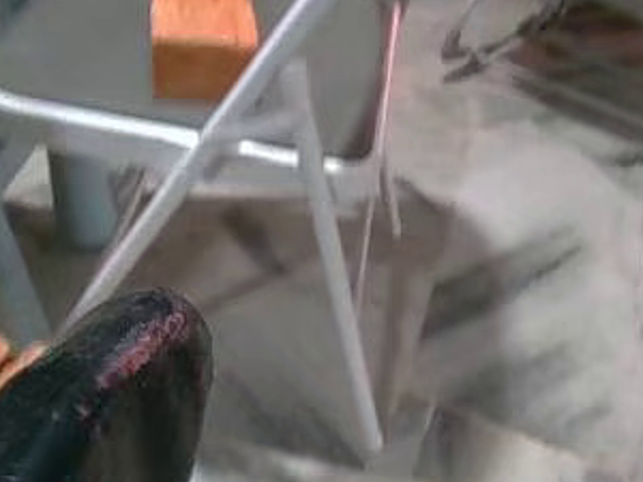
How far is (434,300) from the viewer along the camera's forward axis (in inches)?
48.07

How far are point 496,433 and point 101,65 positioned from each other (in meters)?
0.62

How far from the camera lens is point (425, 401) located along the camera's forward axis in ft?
3.53

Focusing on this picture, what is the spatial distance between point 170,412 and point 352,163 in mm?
702

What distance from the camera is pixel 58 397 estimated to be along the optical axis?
7.1 cm

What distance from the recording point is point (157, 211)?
0.80m

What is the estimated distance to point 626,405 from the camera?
1092 millimetres

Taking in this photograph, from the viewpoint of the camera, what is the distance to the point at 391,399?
3.527ft

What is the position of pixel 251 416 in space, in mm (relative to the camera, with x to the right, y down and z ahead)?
(-82, 212, 1035)

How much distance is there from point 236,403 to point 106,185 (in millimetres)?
349

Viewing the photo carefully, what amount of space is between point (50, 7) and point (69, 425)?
90.9cm

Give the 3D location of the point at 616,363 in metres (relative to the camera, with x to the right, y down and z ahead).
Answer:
(0.408, 0.170, 1.151)

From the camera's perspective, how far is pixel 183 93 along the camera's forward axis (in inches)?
31.64

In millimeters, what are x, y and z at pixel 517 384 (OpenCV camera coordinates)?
(259, 190, 1109)

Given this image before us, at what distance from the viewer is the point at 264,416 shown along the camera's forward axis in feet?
3.40

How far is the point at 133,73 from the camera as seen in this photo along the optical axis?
82.8 cm

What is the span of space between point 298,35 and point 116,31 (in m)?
0.28
